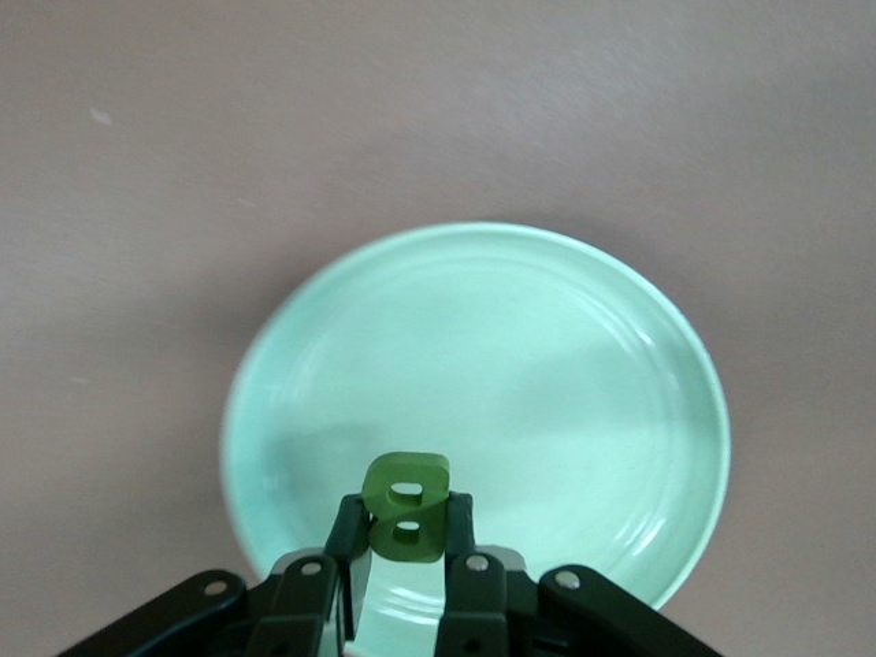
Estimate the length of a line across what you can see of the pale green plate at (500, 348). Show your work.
Actual span ≈ 18.9 cm
Opposite edges: (234, 387), (728, 426)
Span in the image = √((728 - 234)² + (426 - 387)²) = 496 px
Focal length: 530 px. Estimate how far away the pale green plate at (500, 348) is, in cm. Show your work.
Depth = focal length · actual span / span in the image = 530 · 18.9 / 496 = 20.2 cm
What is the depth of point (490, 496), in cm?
23.4
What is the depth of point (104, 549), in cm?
24.8
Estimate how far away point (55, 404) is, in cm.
23.1
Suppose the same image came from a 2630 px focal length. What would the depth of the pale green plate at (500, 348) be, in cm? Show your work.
Depth = focal length · actual span / span in the image = 2630 · 18.9 / 496 = 100.2 cm
